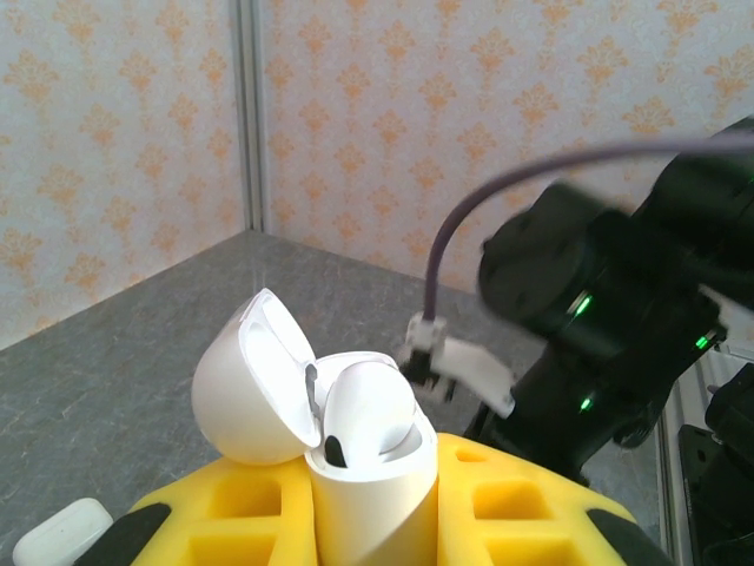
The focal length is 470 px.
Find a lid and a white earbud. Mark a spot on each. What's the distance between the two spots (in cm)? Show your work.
Lid: at (271, 330), depth ~ 8.2 cm
White earbud: at (370, 403), depth ~ 7.2 cm
Gap in the image plane ~ 2.0 cm
Depth gap = 8.2 - 7.2 = 1.0 cm
Distance = sqrt(gap in the image plane**2 + depth gap**2) = sqrt(2.0**2 + 1.0**2) = 2.2 cm
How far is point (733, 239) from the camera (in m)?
0.20
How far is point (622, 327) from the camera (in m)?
0.20
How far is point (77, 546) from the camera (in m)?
0.34
